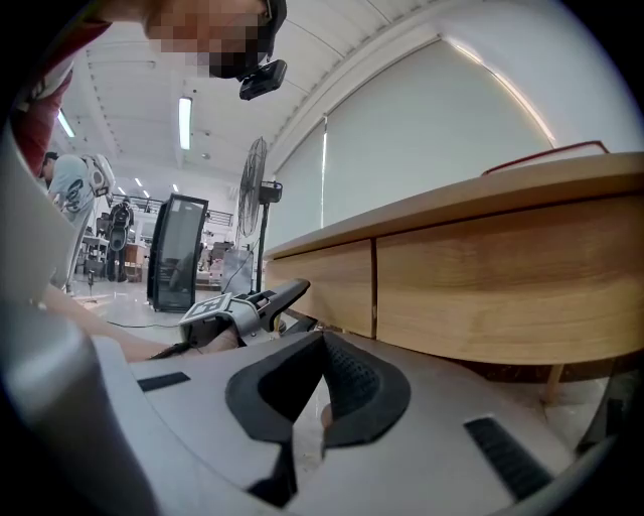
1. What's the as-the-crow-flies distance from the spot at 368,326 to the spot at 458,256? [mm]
119 mm.
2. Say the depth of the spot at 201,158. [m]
2.655 m.
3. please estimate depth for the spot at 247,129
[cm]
213.6 cm.
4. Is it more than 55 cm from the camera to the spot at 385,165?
Yes.
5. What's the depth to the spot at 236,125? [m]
2.007 m.
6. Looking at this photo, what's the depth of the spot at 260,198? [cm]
106.7 cm.
